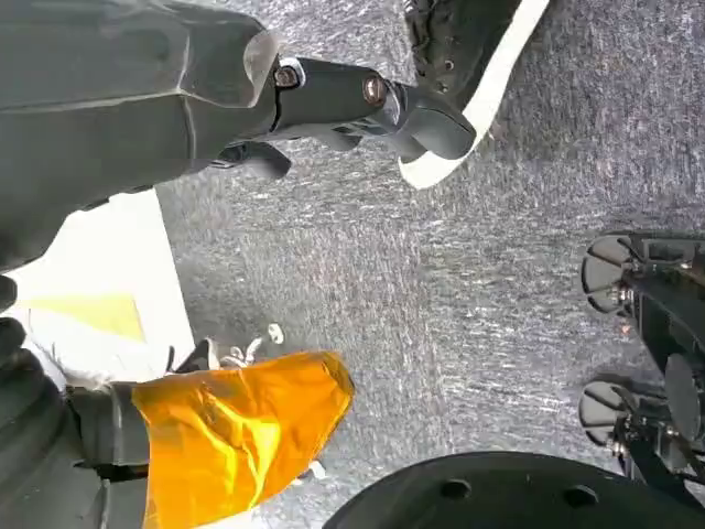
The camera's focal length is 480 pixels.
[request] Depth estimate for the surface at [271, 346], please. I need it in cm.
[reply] Roughly 97.1 cm
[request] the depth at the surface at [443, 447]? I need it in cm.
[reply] Roughly 78.2 cm
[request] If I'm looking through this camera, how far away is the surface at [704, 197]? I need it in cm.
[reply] Roughly 54.0 cm
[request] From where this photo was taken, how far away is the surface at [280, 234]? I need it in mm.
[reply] Roughly 899 mm
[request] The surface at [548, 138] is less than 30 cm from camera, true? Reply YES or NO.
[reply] NO
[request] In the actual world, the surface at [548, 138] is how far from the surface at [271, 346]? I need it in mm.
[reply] Roughly 636 mm
